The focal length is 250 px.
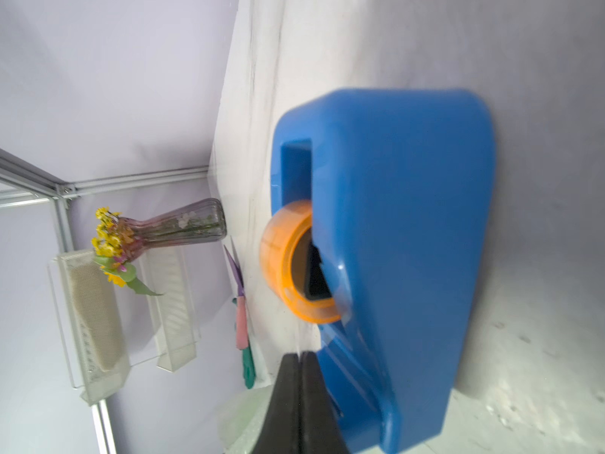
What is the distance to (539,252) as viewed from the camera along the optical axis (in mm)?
70

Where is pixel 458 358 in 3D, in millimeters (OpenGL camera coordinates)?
(54, -42, -90)

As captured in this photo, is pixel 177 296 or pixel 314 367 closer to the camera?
pixel 314 367

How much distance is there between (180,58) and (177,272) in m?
0.51

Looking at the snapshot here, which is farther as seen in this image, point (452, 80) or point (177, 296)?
point (177, 296)

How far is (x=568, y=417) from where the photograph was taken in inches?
2.85

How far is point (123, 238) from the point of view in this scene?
541mm

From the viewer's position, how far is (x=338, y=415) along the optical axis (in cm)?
8.7

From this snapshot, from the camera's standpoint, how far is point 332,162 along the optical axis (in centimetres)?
6.4

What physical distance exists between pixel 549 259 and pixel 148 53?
1.338ft

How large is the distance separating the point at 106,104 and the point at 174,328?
50.5 centimetres

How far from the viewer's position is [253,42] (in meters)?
0.22

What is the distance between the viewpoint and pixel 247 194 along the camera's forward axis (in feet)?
1.16

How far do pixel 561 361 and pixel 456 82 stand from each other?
0.257 ft

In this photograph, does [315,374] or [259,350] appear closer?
[315,374]

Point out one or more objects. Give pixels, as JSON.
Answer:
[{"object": "blue tape dispenser", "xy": [401, 236]}]

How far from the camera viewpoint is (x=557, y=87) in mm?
59

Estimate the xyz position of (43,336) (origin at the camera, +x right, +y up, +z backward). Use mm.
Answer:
(-691, -273, -665)
